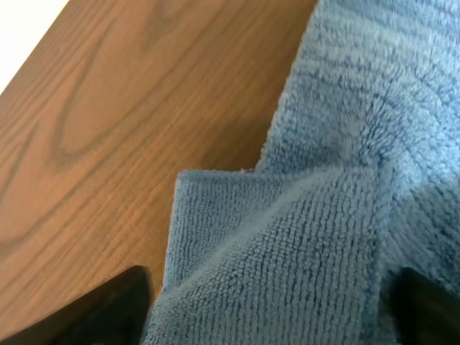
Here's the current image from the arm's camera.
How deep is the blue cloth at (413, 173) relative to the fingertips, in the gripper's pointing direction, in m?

0.023 m

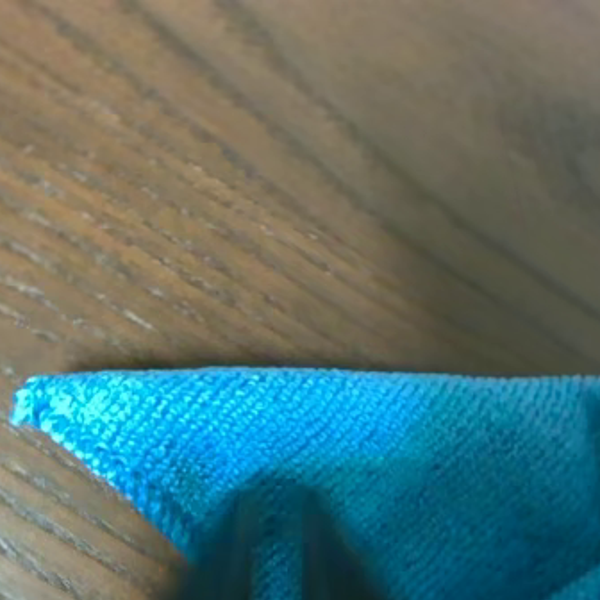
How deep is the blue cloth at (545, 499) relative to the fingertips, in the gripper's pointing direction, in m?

0.014 m

